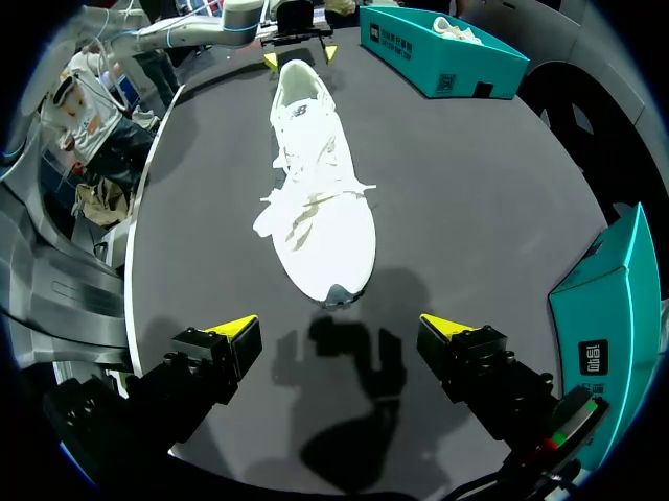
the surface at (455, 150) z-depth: 28.9cm
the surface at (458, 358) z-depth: 6.4cm
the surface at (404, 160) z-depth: 28.6cm
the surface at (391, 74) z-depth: 38.5cm
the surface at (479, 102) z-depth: 34.2cm
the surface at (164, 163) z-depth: 34.8cm
